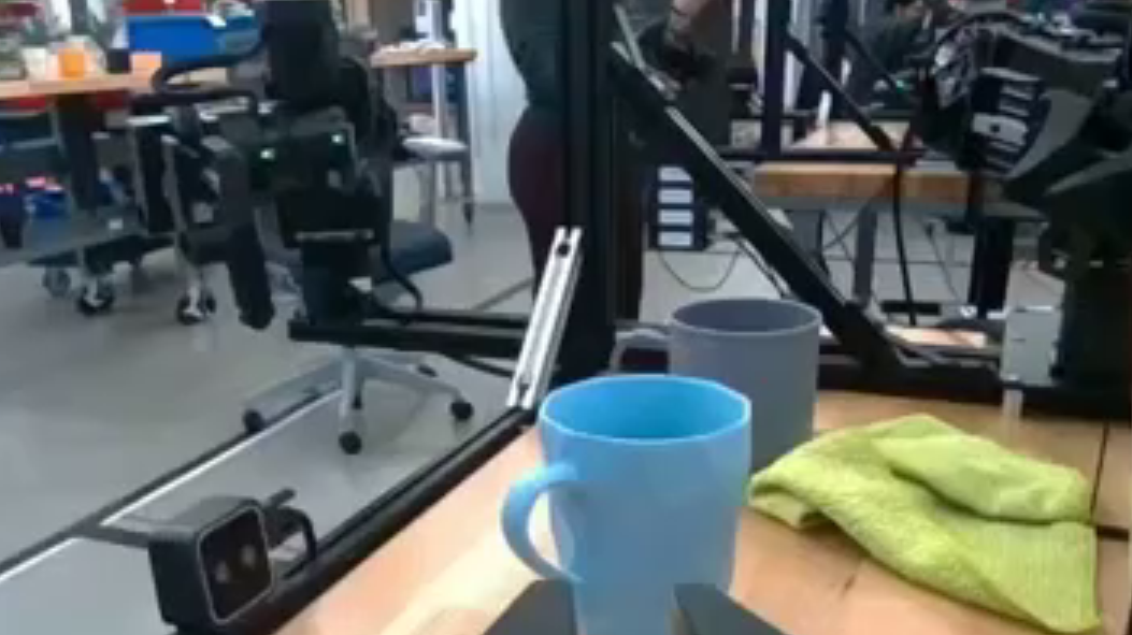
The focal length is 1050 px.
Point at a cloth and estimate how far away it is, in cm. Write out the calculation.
Pixel: (962, 514)
Opposite edges: (794, 451), (1096, 564)
Size in pixels = √((1096 − 794)² + (564 − 451)²) = 322 px
Physical size ≈ 15.3 cm
Distance from the camera = focal length × physical size / size in pixels = 1050 × 15.3 / 322 = 49.9 cm
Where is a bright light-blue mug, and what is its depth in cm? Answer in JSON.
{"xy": [640, 478], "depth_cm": 40.6}
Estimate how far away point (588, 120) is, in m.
0.736
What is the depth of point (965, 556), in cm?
48.6
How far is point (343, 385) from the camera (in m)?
2.951
